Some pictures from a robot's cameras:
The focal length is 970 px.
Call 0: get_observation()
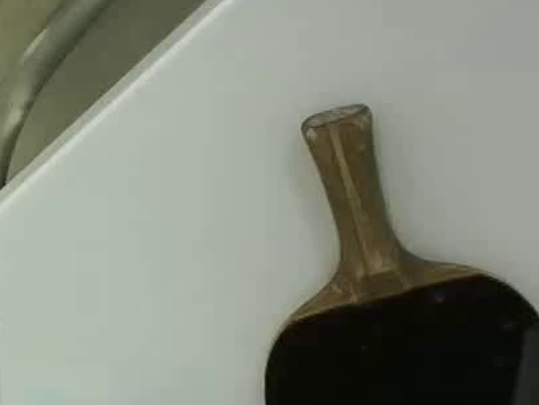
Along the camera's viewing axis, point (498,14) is 47.4 centimetres out.
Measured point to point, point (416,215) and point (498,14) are 10.2 centimetres apart.
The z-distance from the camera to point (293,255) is 50.9 centimetres.
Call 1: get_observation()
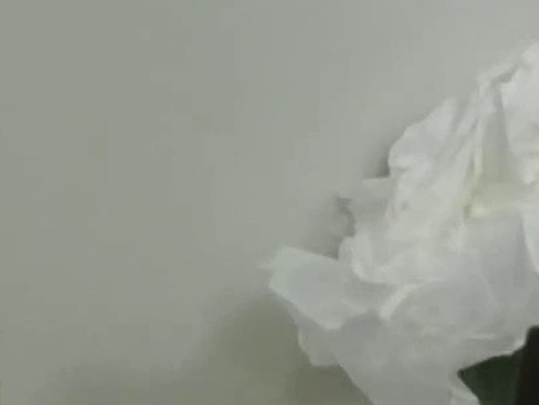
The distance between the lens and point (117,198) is 22.4 centimetres.
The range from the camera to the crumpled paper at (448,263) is 23.6 centimetres.
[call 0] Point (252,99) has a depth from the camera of 47.6 centimetres.
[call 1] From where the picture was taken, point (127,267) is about 23.2 centimetres away.
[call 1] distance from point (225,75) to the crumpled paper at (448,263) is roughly 6.8 centimetres
